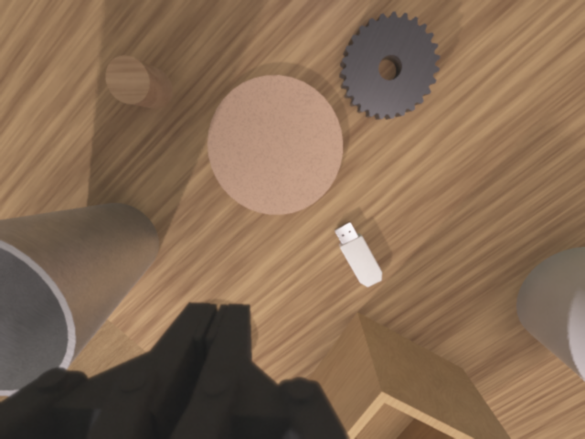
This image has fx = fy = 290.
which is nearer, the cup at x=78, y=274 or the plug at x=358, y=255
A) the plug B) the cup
B
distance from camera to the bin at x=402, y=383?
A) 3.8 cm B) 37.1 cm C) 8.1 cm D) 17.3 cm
D
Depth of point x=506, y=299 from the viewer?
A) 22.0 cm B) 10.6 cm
A
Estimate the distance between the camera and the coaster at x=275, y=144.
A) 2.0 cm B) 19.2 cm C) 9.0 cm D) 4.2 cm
B
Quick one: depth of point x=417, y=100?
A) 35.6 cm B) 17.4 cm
B
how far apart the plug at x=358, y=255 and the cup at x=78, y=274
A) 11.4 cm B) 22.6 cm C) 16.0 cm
C
